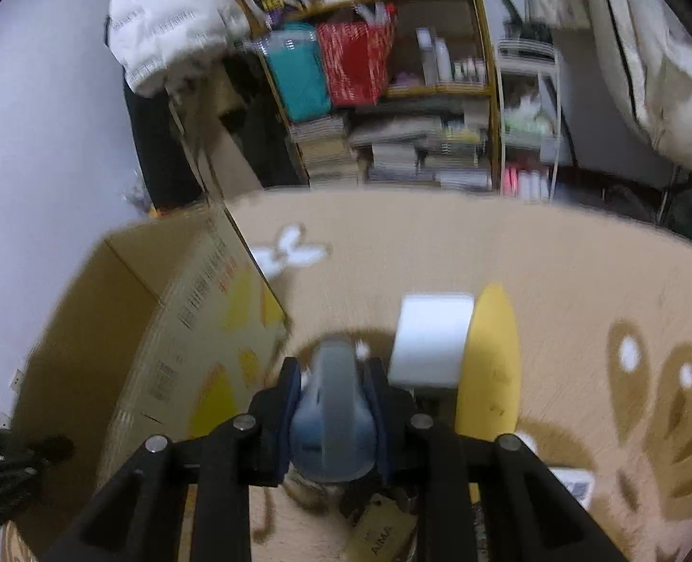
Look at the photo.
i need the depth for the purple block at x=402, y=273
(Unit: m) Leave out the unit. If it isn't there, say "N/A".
N/A
